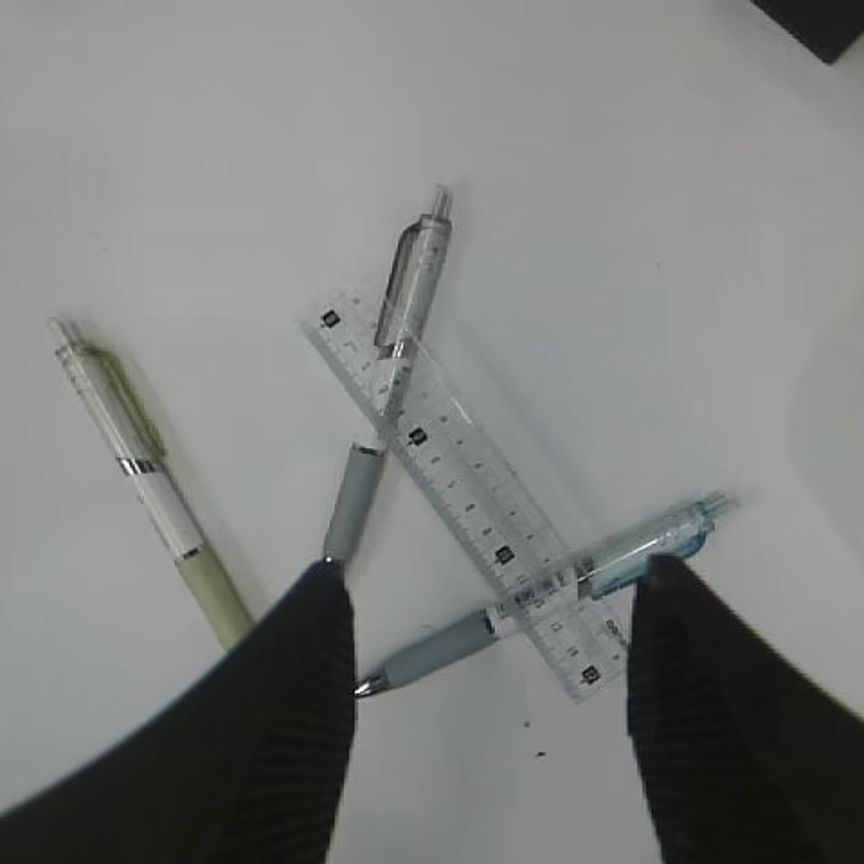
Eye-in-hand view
| jaw tip to the ruler near (456, 476) distance (cm) | 18.5 |
